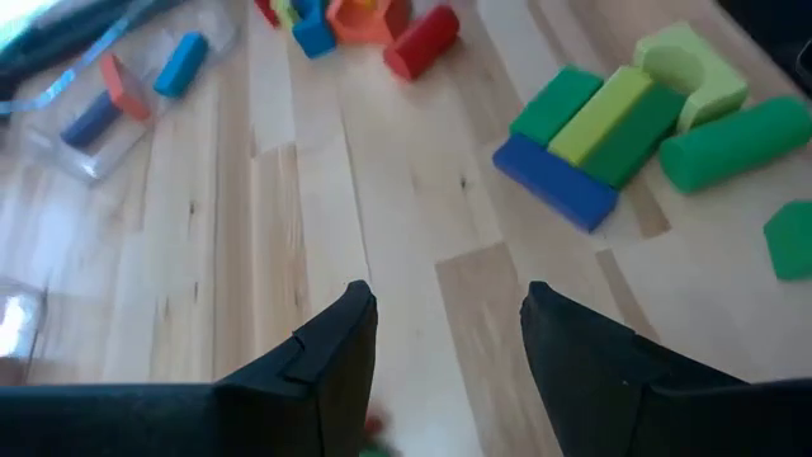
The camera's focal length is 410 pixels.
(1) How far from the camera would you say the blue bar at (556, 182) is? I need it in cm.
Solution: Approx. 24.1 cm
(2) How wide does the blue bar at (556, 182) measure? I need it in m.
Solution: Approx. 0.026 m
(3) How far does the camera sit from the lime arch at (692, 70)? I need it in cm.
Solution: Approx. 23.5 cm
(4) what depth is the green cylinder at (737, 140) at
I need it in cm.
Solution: Approx. 20.8 cm
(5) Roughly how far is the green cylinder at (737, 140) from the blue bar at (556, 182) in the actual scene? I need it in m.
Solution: Approx. 0.090 m
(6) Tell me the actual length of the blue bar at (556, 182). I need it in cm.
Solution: Approx. 7.7 cm
